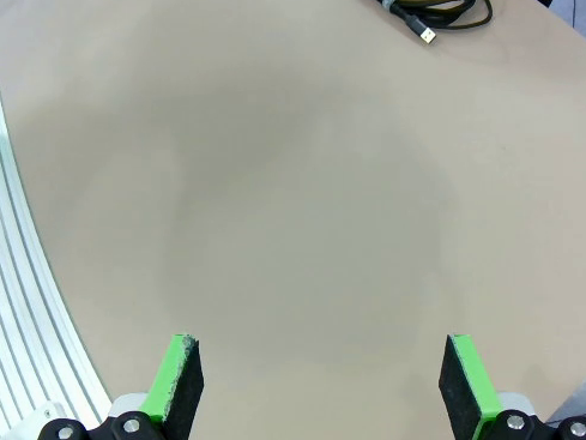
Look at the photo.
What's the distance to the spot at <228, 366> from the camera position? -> Depth: 312 millimeters.
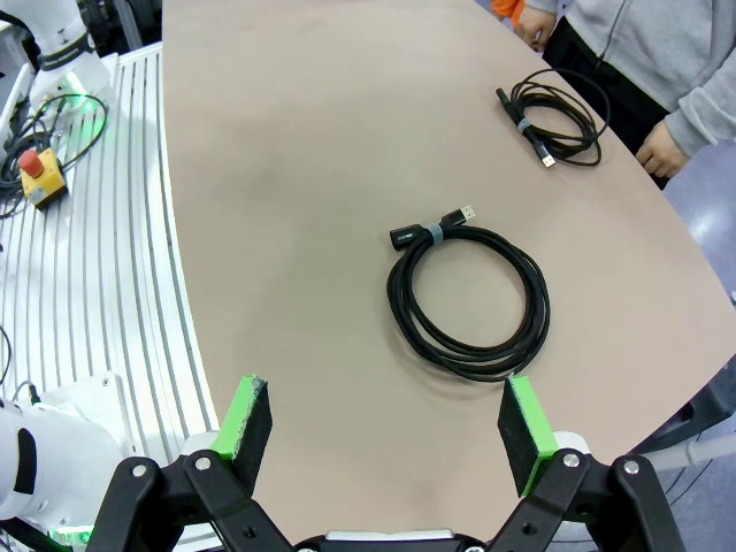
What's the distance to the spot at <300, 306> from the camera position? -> Depth: 366 millimeters.
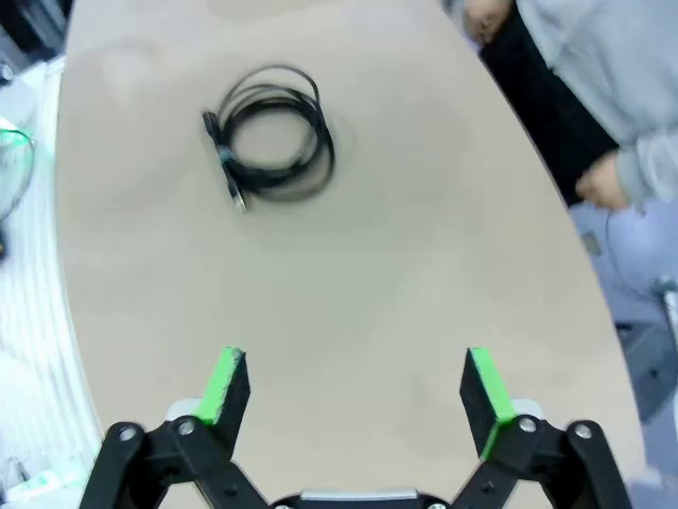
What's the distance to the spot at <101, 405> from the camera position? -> Depth: 338 millimeters.
